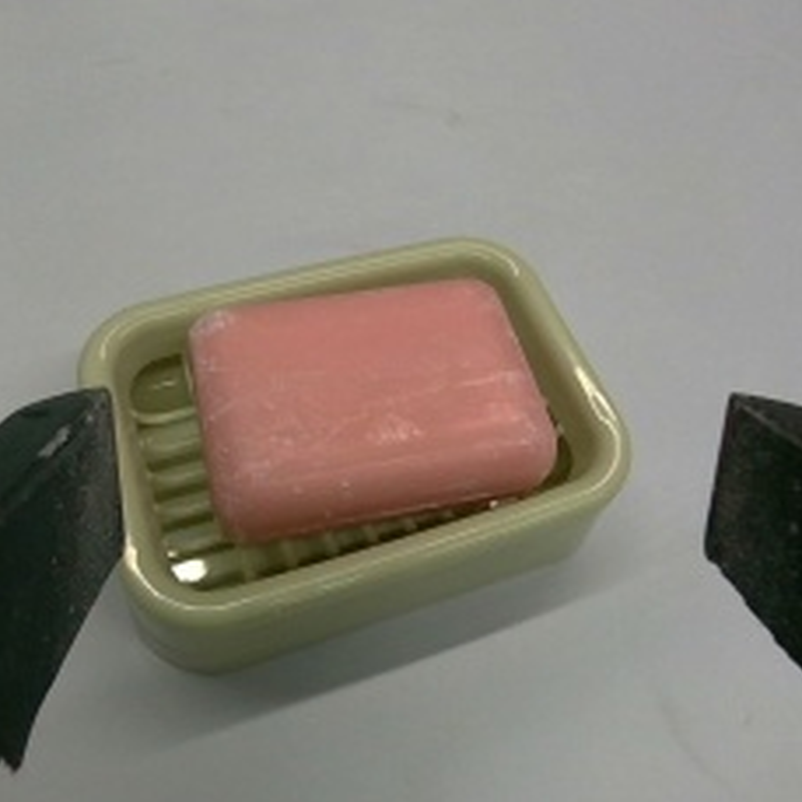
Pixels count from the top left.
required jaw opening for the pink soap bar at <369, 397>: 7 cm.
